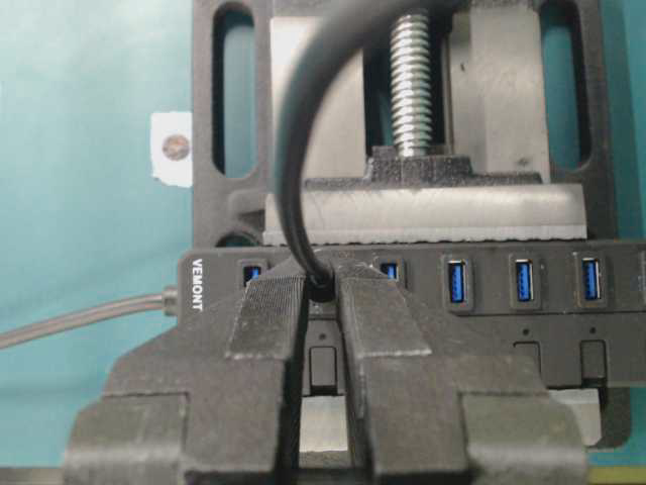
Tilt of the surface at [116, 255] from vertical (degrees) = 90
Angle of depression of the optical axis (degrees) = 84
